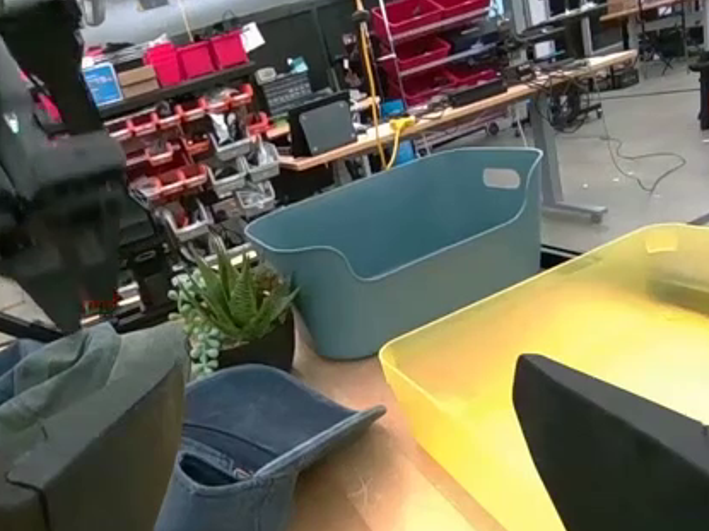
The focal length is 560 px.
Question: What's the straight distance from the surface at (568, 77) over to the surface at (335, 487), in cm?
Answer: About 293.4 cm.

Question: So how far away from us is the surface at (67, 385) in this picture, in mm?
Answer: About 461 mm.

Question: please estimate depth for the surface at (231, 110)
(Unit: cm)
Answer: About 245.6 cm.

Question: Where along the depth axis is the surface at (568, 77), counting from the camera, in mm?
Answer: About 2860 mm.

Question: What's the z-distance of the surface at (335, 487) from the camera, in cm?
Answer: About 34.7 cm.

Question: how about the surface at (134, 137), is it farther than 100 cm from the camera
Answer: Yes.

